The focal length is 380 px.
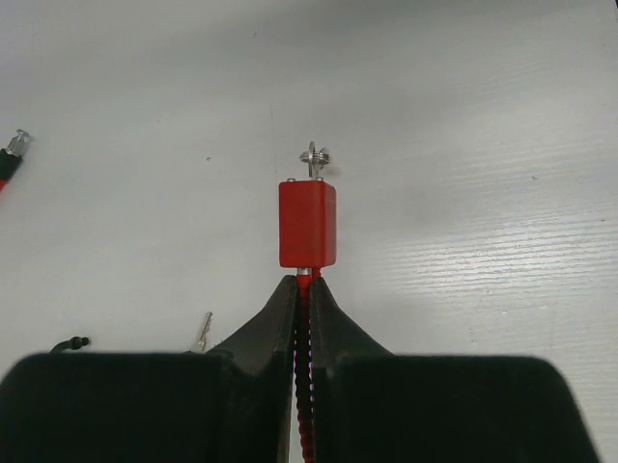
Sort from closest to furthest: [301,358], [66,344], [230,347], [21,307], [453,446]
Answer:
1. [453,446]
2. [230,347]
3. [301,358]
4. [66,344]
5. [21,307]

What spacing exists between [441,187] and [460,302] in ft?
0.247

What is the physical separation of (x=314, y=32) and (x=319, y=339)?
27.4 cm

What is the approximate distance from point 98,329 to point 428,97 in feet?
1.004

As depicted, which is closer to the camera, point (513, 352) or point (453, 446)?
point (453, 446)

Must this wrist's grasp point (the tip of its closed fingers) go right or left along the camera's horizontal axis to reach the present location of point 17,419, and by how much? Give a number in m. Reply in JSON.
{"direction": "left", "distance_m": 0.020}

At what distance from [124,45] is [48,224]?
0.571ft

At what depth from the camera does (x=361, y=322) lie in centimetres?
24.7

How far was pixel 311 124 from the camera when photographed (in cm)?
27.9

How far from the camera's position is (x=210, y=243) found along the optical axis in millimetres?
284

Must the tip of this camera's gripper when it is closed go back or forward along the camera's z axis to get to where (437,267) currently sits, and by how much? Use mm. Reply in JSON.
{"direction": "forward", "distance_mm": 91}

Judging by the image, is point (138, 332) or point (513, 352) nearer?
point (513, 352)

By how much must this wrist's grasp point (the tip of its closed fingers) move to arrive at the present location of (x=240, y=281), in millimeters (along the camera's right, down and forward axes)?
(-47, 14, 123)

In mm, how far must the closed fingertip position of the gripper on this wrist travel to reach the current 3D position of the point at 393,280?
113

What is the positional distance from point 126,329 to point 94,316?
0.034 m

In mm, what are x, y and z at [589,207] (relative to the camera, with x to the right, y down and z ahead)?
(169, -18, 225)

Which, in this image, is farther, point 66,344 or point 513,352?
point 66,344

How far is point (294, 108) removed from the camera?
284 millimetres

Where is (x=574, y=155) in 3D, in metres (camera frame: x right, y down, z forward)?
(0.164, -0.051, 0.232)

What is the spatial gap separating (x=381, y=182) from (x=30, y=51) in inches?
14.68

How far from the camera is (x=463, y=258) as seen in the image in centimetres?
23.8

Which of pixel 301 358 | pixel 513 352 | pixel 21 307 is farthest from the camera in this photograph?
pixel 21 307

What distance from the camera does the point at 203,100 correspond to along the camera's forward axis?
0.306m

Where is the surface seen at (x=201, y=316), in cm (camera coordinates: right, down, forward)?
(-8.1, 5.9, 27.6)

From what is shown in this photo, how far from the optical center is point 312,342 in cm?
8.4

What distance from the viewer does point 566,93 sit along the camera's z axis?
0.239 m

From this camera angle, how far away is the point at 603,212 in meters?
0.223
